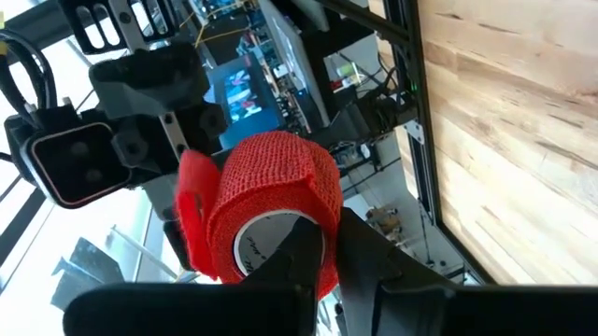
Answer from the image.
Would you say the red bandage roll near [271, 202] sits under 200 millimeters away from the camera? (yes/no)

yes

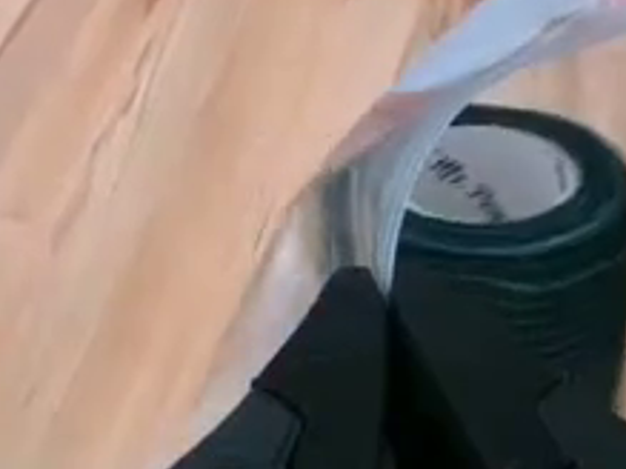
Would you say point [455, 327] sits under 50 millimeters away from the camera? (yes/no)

no

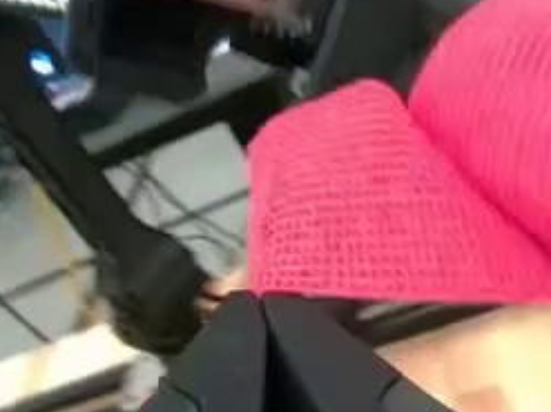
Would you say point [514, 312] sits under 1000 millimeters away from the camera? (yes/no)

yes

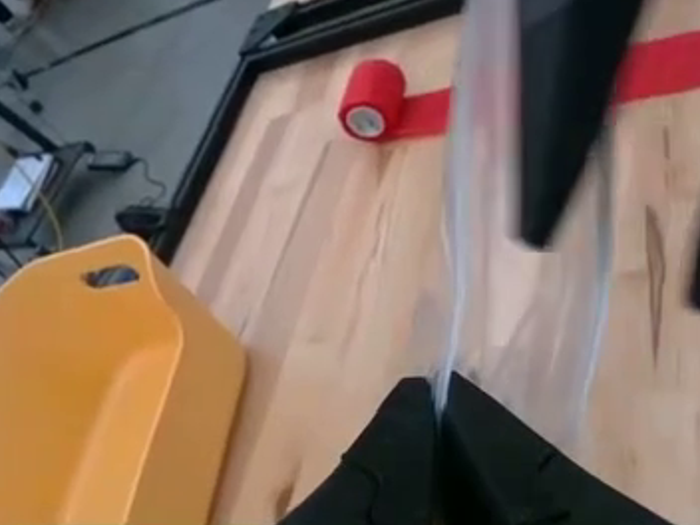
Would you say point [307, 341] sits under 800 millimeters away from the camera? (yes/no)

yes

